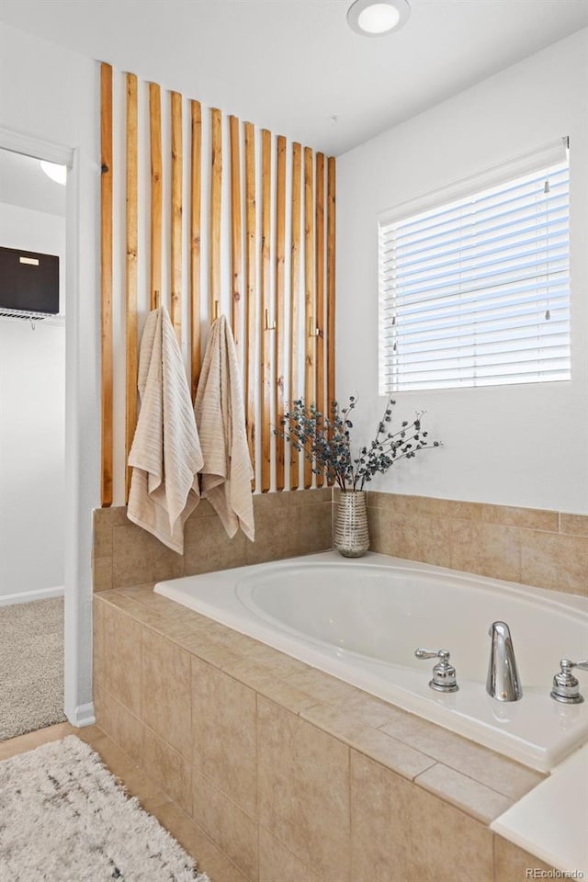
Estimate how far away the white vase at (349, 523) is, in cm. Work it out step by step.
Edges: (351, 491), (351, 558)
Actual span: about 29.0 cm
Span in the image = 558 - 491 = 67 px
Focal length: about 610 px
Depth = focal length * actual span / span in the image = 610 * 29.0 / 67 = 264.0 cm
